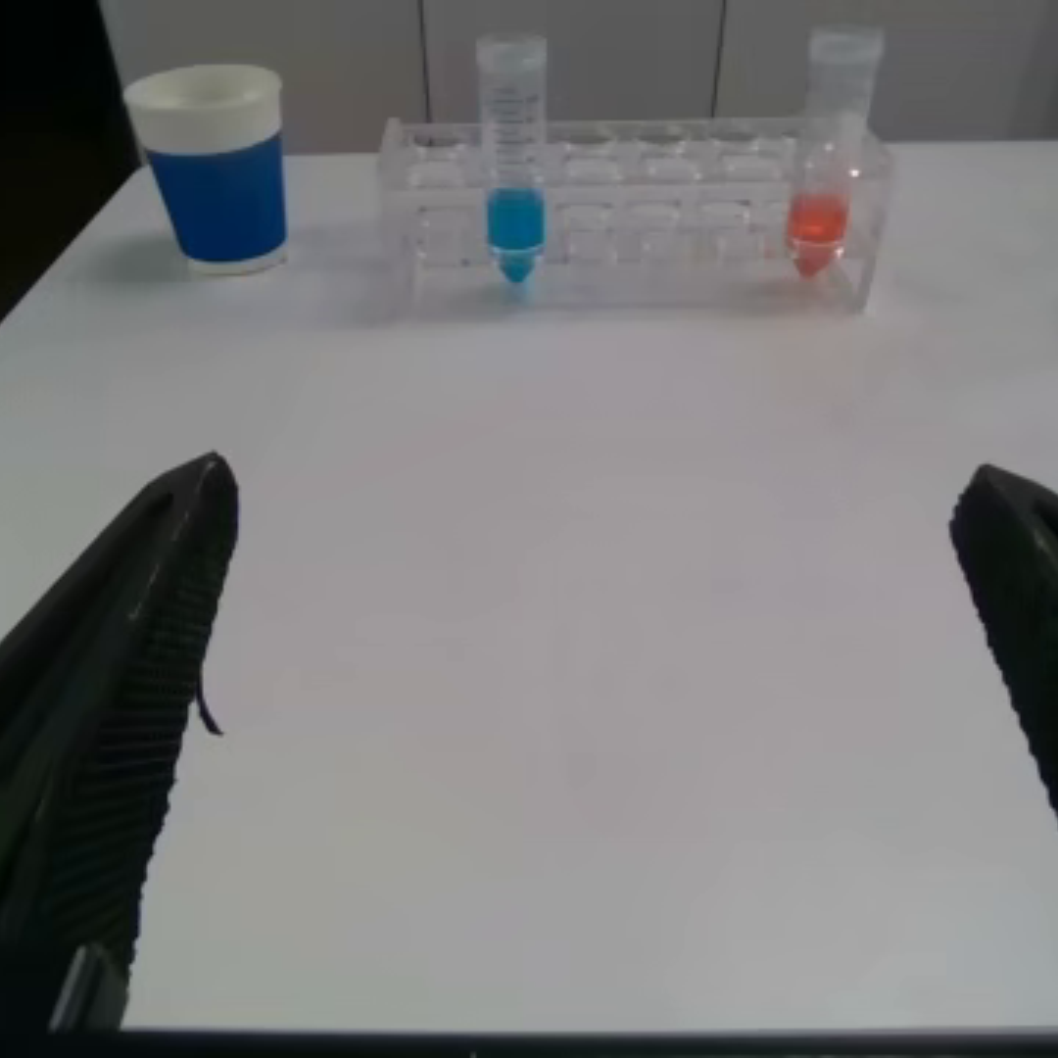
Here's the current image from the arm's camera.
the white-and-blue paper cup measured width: 64 millimeters
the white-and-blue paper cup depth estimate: 452 millimeters
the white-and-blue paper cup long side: 108 millimeters
